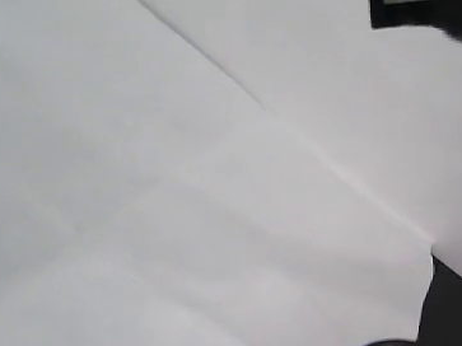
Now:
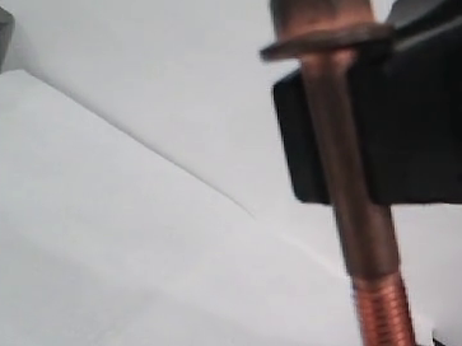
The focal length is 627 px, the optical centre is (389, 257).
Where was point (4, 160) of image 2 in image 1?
[13, 12]
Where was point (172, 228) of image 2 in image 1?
[182, 107]
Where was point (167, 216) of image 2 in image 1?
[177, 95]
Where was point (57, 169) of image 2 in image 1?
[67, 30]
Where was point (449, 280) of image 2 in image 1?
[455, 197]
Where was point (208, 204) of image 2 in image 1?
[218, 88]
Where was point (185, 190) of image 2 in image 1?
[196, 70]
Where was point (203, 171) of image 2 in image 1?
[215, 53]
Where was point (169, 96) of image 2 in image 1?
out of view
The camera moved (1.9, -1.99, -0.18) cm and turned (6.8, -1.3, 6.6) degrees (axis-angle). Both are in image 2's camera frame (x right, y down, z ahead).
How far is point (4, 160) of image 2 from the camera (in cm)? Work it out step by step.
In image 1: (13, 12)
Lens distortion: too large to triangulate
Estimated depth ~ 60.0 cm
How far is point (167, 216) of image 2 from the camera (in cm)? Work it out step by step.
In image 1: (177, 95)
Lens distortion: small
Corrected for the turn = (177, 95) rotated by (-6.8, 1.3, -6.6) degrees = (184, 197)
Disparity in y = 197 - 216 = -19 px
Pixels from centre = 197 - 257 = -60 px
Depth = (focal length * move down - pixels from centre * move ahead) / disparity = (627 * (-1.99) - (-60) * (-0.18)) / (-19) = (-1247.73 - 10.8) / (-19) = -1258.53 / (-19) = 66.2 cm
